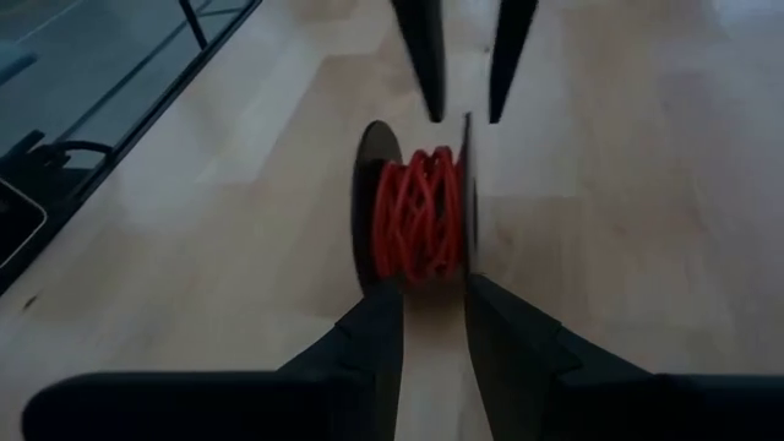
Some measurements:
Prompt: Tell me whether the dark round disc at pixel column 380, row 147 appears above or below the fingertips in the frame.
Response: Above.

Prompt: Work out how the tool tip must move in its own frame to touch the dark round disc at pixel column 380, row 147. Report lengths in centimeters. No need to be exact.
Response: Left by 2 cm, up by 3 cm and forward by 5 cm.

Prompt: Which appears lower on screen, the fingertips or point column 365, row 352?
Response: Point column 365, row 352.

